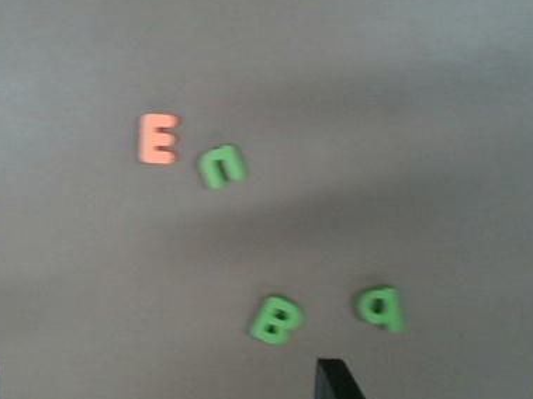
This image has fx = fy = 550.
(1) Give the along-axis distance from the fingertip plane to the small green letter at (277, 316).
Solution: 20.1 centimetres
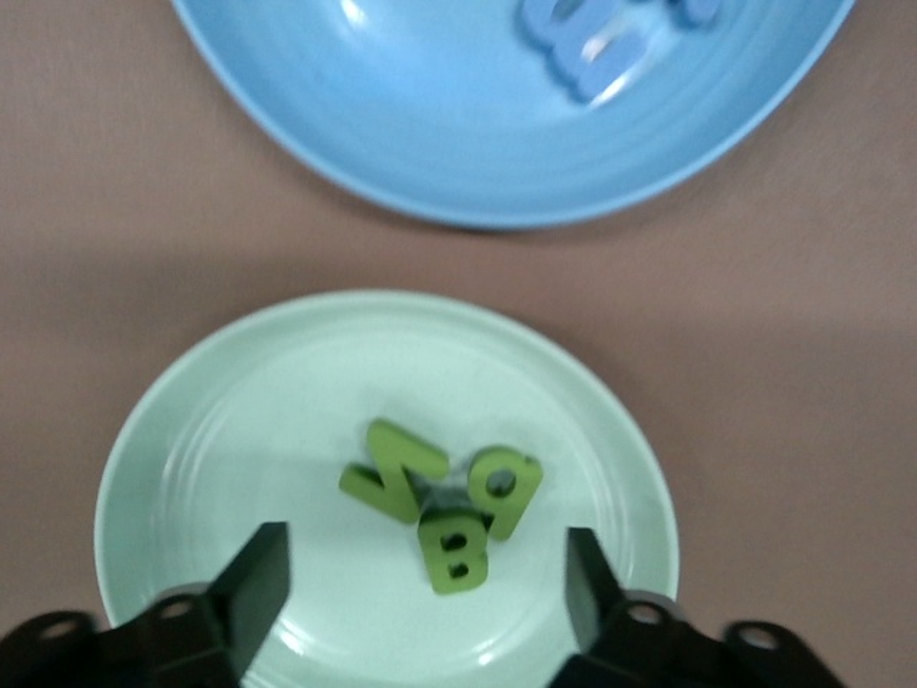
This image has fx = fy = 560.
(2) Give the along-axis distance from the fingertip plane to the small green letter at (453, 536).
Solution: 3.3 centimetres
